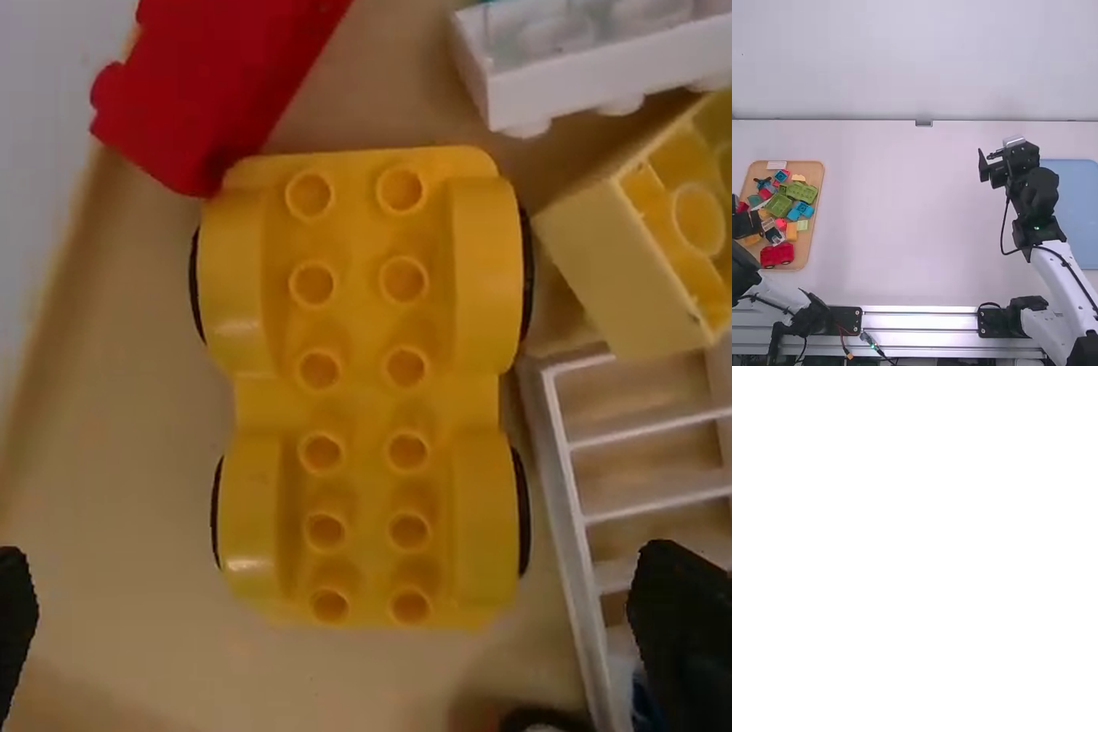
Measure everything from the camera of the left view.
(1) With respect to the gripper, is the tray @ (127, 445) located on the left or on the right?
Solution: left
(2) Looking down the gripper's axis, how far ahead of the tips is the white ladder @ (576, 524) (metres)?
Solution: about 0.031 m
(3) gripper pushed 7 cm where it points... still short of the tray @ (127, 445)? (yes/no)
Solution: no
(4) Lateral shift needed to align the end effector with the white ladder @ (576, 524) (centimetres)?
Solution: right 5.1 cm
